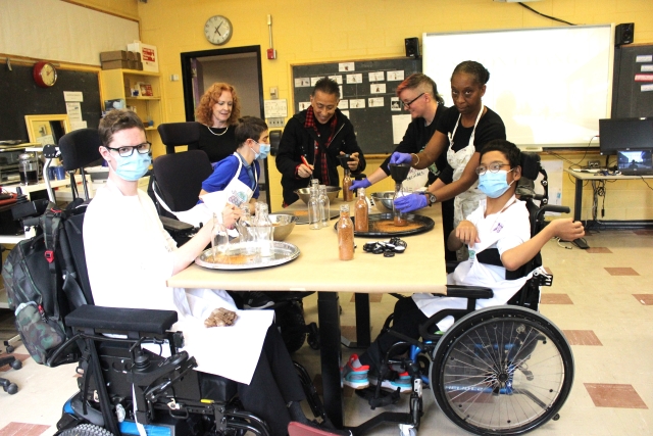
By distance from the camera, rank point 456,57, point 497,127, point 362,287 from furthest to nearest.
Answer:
1. point 456,57
2. point 497,127
3. point 362,287

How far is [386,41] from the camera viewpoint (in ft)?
17.0

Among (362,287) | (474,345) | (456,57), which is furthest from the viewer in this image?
(456,57)

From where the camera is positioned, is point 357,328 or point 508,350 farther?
point 357,328

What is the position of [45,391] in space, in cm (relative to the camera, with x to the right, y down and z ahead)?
(-137, 85, 248)

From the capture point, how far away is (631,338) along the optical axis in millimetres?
2773

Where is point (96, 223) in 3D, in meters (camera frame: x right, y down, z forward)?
(-0.73, 0.02, 1.61)

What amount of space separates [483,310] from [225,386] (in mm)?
887

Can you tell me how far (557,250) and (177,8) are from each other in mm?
4661

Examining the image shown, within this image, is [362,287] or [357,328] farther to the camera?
[357,328]

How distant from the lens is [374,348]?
2014mm

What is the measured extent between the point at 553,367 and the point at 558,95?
12.6 feet

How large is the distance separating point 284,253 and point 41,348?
0.84 meters

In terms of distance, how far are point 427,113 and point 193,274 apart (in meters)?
1.79

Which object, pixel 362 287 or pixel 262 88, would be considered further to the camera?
pixel 262 88

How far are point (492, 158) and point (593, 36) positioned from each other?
12.1 feet

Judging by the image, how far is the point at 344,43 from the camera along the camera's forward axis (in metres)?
5.28

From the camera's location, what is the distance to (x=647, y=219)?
5086 millimetres

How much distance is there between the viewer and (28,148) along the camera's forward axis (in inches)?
137

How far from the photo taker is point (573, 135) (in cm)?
498

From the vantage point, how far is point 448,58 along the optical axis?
5008 millimetres

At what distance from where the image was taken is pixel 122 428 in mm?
1676

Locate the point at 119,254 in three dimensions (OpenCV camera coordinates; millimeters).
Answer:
(-655, 116, 1609)
